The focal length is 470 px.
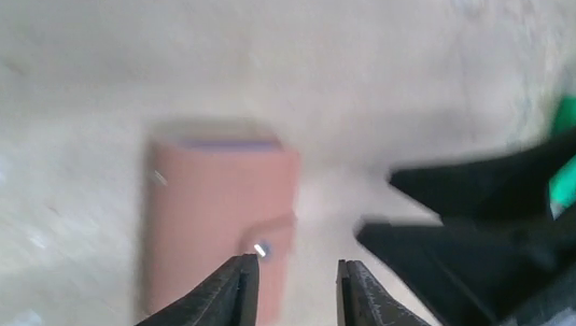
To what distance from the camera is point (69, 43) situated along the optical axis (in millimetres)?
188

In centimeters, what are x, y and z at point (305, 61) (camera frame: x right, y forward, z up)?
(1.0, 26.1, 5.6)

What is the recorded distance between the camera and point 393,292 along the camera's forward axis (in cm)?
37.9

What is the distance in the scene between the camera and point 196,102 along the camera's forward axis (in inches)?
8.93

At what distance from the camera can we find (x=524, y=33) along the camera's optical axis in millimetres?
398

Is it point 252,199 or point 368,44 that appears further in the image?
point 368,44

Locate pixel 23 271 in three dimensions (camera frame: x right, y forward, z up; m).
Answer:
(-0.110, 0.198, -0.046)

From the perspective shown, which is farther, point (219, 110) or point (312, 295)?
point (312, 295)

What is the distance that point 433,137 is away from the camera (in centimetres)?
35.5

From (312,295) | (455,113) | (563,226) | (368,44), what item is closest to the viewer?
(563,226)

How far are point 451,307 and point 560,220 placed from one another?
0.226 feet

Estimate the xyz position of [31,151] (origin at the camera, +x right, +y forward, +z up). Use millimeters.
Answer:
(-100, 189, 4)

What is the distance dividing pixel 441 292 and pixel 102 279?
0.540 ft

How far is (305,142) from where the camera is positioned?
0.28m

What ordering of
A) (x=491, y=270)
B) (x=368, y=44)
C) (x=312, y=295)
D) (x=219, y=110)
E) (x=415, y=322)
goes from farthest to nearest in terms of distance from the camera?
1. (x=312, y=295)
2. (x=368, y=44)
3. (x=219, y=110)
4. (x=491, y=270)
5. (x=415, y=322)

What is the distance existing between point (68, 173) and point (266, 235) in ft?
0.36

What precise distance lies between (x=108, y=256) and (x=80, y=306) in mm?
26

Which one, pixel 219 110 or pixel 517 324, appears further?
pixel 219 110

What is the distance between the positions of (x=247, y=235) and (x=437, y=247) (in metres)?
0.10

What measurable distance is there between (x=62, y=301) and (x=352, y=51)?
20.2 centimetres

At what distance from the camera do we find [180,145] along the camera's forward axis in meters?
0.23

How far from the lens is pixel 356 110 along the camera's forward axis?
0.30 m

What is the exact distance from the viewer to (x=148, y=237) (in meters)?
0.23
